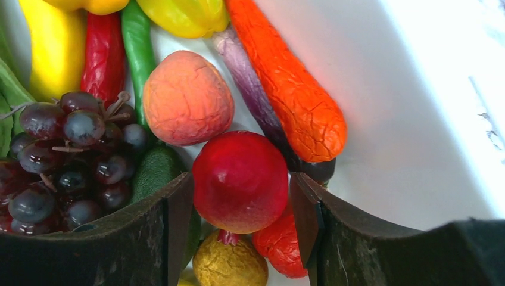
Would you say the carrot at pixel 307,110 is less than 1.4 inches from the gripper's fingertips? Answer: no
